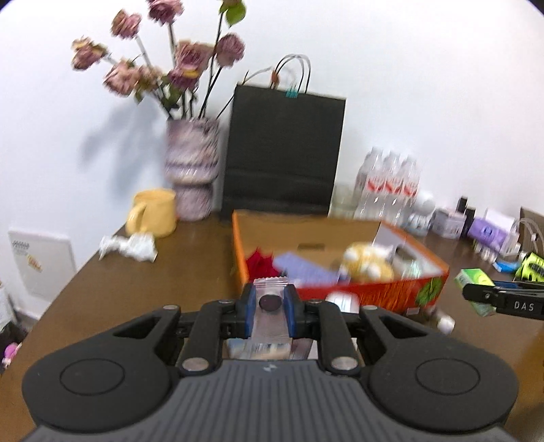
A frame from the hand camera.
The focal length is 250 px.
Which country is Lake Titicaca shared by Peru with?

Bolivia

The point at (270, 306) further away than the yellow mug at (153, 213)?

No

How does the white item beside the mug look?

Crumpled

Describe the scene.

A brown table holds a reddish open box filled with assorted items, with a tall black object behind it. A vase of pinkish flowers and a yellow mug stand to the left, and clear bottles and other small items are to the right. Black gripper parts are visible along the bottom.

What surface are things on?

A dark brown table

